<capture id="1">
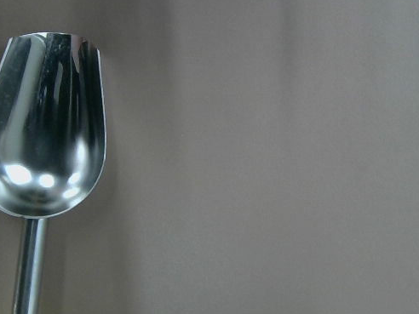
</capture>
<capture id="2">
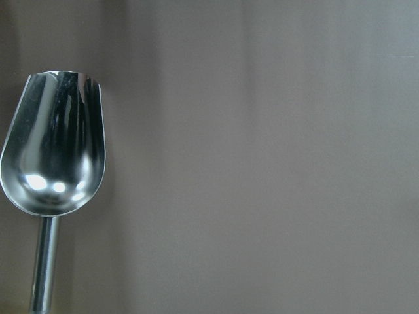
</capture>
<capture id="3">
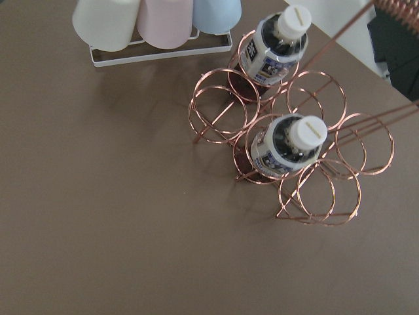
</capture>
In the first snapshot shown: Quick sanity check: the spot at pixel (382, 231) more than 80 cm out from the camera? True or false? false
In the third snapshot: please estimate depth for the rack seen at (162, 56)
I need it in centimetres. 50.0 cm
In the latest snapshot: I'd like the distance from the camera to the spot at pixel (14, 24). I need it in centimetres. 47.0 cm
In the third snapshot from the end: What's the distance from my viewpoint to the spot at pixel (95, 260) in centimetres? 35.1 cm
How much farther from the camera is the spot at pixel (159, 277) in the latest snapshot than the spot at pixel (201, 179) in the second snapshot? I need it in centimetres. 10.2 cm
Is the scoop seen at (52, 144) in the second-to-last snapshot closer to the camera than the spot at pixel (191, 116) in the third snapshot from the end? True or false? true
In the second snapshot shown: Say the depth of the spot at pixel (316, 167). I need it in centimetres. 35.2 cm
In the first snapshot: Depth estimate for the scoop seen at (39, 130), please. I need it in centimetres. 29.8 cm
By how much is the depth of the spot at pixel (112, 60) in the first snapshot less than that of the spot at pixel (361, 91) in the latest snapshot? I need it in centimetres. 23.1 cm
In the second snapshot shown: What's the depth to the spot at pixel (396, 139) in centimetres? 35.8 cm
